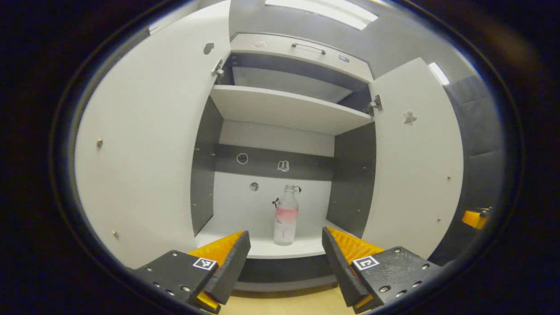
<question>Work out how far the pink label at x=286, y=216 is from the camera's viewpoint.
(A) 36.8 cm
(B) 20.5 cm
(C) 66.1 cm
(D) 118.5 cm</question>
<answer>A</answer>
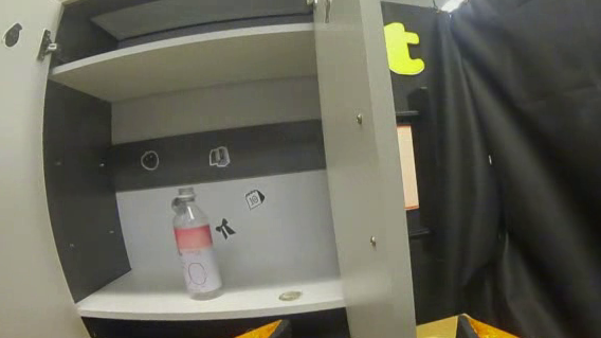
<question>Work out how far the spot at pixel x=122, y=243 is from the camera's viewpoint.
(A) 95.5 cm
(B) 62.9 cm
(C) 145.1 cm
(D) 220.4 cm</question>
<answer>B</answer>
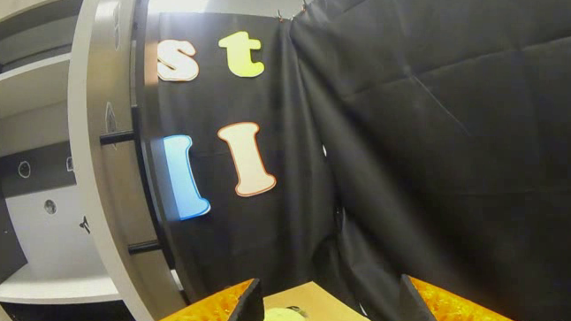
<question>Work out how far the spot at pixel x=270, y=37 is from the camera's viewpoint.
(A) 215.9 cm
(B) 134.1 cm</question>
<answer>B</answer>
